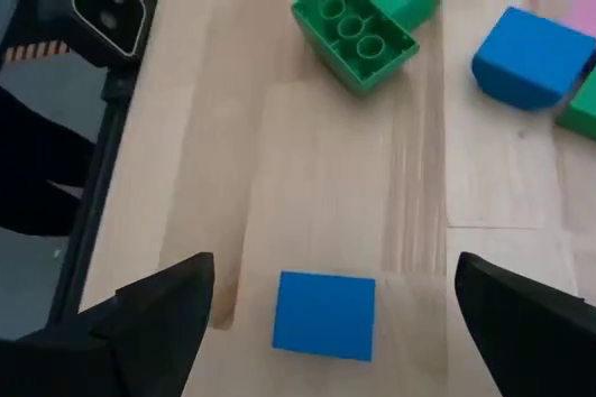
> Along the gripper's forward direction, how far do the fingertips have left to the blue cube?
19 mm
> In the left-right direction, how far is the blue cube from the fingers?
2 mm left
